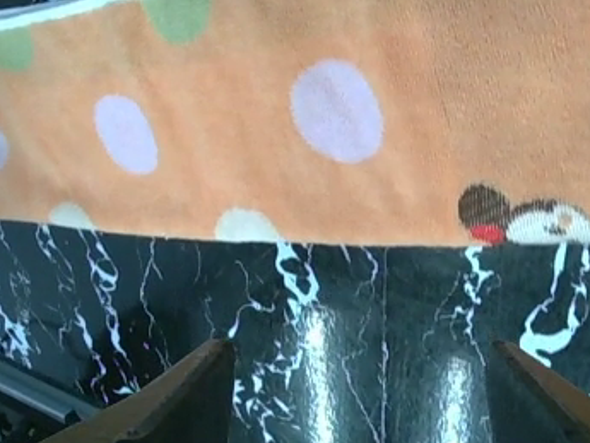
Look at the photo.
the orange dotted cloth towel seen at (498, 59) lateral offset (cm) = right 4.9
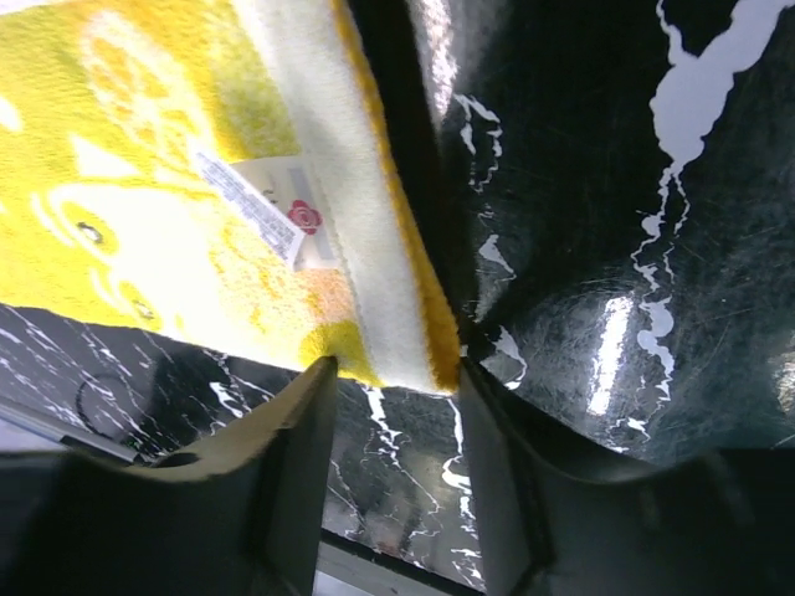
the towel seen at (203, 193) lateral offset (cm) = left 5.1
